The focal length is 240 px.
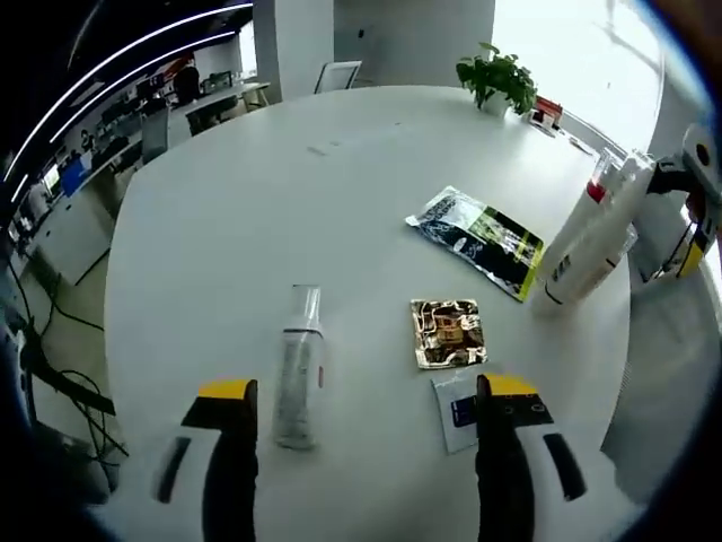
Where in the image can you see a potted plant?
(496, 77)

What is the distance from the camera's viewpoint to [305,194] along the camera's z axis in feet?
0.992

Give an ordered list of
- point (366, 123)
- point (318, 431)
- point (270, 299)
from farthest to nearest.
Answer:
point (366, 123), point (270, 299), point (318, 431)

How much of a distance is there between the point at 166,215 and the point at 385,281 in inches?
14.95

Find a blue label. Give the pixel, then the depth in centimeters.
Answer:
(457, 409), 14.7 centimeters

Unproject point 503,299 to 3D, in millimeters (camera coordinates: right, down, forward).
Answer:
(136, 29, 206)

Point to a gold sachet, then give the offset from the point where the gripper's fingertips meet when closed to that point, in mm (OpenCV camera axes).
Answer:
(448,333), offset (71, 2, 61)

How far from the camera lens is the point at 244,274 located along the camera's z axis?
22.0cm

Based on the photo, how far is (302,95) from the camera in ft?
6.781

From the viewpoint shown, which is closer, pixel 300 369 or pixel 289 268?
pixel 300 369

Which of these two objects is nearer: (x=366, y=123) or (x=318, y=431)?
(x=318, y=431)

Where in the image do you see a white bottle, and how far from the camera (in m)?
(299, 367), 0.140 m

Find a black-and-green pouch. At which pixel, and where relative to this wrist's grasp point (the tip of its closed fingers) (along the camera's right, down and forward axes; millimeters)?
[480,235], offset (136, -91, 130)

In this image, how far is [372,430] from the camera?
13.9cm

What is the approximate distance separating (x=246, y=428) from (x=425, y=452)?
0.422ft

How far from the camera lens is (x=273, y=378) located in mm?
160

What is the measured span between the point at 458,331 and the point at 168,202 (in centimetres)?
49.3

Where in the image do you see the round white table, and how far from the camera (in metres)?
(248, 215), 0.277 metres

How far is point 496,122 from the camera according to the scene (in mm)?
650

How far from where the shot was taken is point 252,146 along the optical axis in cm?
43.1

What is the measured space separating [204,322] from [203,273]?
0.063 metres

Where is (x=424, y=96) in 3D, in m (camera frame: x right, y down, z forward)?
(0.252, -0.744, 0.798)

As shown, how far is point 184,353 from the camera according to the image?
0.533ft
